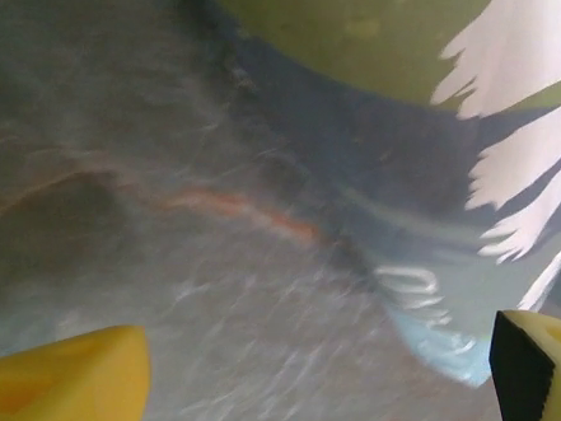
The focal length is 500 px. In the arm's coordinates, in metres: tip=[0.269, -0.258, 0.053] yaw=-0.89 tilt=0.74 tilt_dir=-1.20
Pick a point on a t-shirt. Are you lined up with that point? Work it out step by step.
T-shirt: pixel (420, 0)
Where the gripper would land if it went straight down: (204, 222)
Offset right in the image ≈ 0.023 m
Offset up in the image ≈ 0.059 m
Image right, in the arm's axes = (cos(yaw), sin(yaw)) = (cos(-0.89), sin(-0.89)) = (0.629, -0.777)
Image up, in the arm's axes = (-sin(yaw), cos(yaw)) = (0.777, 0.629)
Move = offset right · image right + offset up · image up = 0.023 · (0.629, -0.777) + 0.059 · (0.777, 0.629) = (0.060, 0.019) m
New position = tip + move = (0.269, -0.258) + (0.060, 0.019) = (0.329, -0.239) m
Distance to move = √(0.060² + 0.019²) = 0.063 m
Lined up (within 0.02 m)? 0.063 ≥ 0.02, so no
